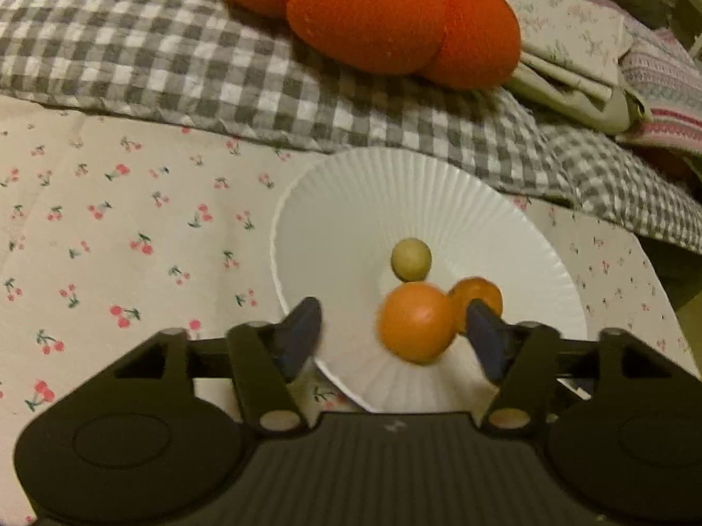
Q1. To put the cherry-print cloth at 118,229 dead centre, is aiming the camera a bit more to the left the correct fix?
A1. yes

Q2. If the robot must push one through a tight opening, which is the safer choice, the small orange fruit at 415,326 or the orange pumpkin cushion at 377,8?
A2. the small orange fruit

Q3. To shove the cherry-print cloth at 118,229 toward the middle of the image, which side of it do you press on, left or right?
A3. left

